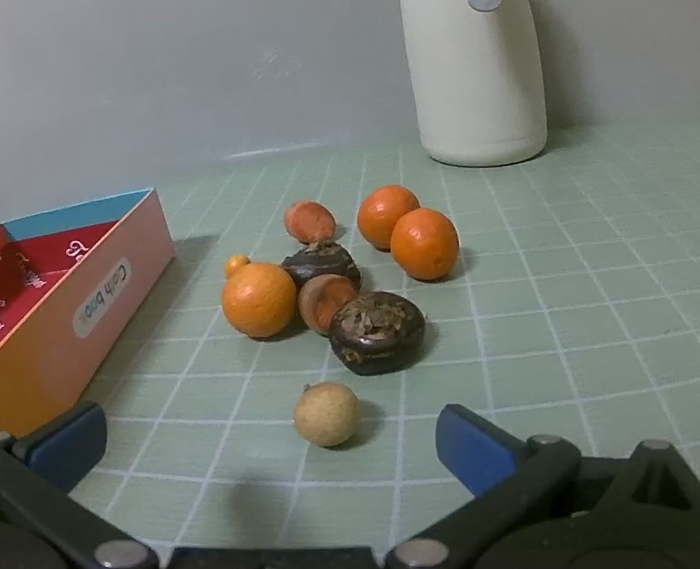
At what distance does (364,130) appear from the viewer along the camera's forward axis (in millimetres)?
574

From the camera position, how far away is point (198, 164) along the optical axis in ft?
2.026

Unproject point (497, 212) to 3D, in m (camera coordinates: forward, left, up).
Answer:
(0.358, -0.108, 0.052)

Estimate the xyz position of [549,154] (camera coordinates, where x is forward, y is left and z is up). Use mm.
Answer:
(452, -194, 122)

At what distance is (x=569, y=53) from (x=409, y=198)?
34.6cm

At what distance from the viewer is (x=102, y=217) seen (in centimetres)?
36.3

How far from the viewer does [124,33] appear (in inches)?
21.25

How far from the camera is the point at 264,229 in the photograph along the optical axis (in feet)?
1.329

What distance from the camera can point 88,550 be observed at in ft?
0.169

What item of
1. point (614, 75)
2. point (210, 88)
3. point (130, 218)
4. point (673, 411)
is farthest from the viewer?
point (210, 88)

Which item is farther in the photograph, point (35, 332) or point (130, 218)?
point (130, 218)

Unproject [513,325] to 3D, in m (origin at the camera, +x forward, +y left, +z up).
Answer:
(0.241, -0.081, -0.020)

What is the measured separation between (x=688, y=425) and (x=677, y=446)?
13 millimetres

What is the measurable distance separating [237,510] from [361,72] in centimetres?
49.4

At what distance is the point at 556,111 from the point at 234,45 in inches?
14.96

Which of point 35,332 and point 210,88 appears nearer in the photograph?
point 35,332

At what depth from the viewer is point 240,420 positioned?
0.212 meters

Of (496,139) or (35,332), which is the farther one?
(496,139)

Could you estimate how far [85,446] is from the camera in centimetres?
10.7

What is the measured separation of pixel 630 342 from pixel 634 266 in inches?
2.93

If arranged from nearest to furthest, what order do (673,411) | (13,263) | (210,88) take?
(673,411) < (13,263) < (210,88)

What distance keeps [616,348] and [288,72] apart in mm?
476

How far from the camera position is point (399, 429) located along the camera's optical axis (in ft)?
0.636
